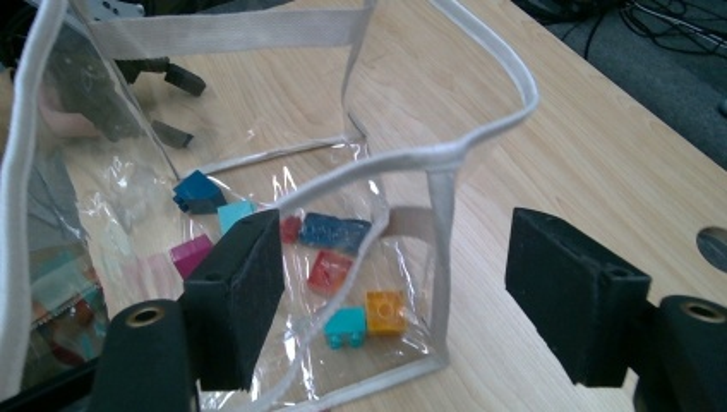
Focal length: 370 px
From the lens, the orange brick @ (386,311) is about 12 in away.
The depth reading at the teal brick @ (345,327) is 11 in.
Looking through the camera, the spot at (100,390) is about 2 in away.
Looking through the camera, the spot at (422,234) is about 7 in away.
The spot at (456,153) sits 6 in from the camera.
